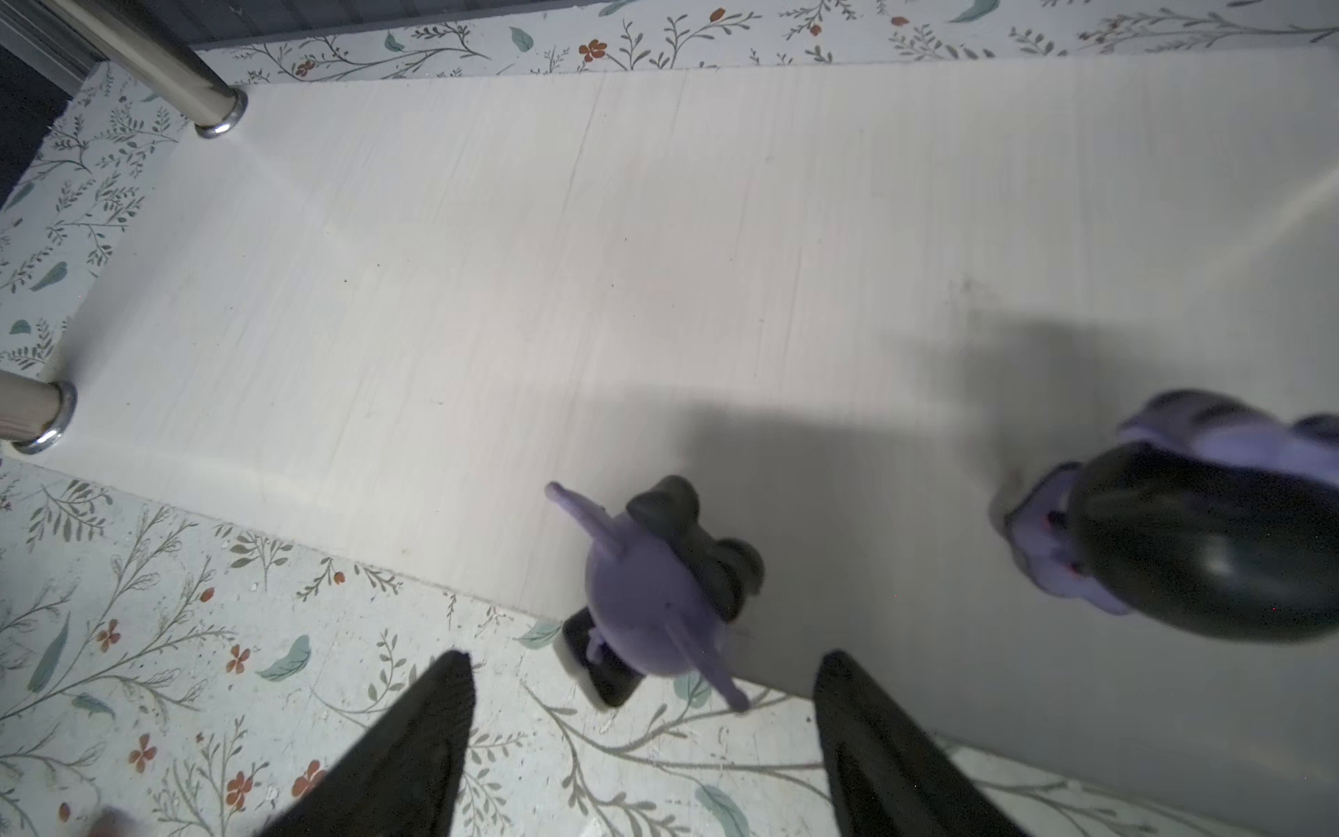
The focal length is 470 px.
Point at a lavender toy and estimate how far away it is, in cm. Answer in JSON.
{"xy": [671, 582], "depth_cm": 9.3}
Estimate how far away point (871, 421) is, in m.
0.13
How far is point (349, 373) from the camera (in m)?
0.17
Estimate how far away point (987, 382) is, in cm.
12.8
